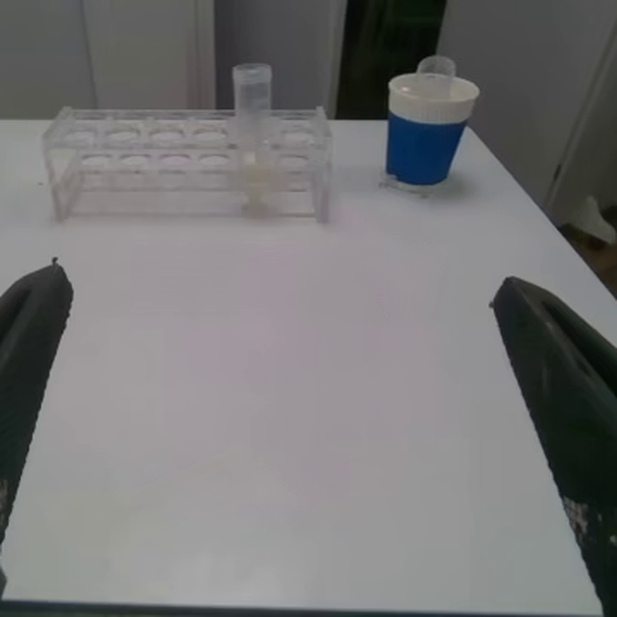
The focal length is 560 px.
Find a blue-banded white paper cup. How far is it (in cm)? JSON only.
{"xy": [429, 110], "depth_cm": 47.6}
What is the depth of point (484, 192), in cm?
52.6
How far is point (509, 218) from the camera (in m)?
0.49
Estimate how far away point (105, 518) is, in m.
0.27
